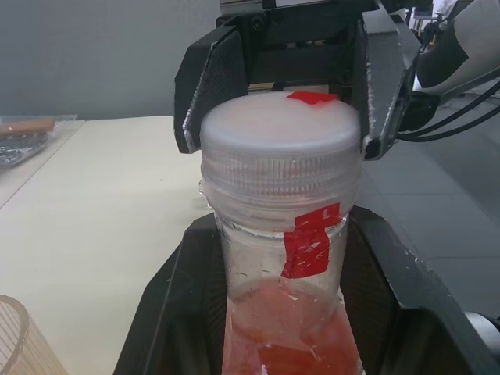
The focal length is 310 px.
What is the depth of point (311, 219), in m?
0.06
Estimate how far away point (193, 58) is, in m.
0.09
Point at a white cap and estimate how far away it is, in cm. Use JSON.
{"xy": [282, 151], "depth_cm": 5.6}
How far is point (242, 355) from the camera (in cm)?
9.1
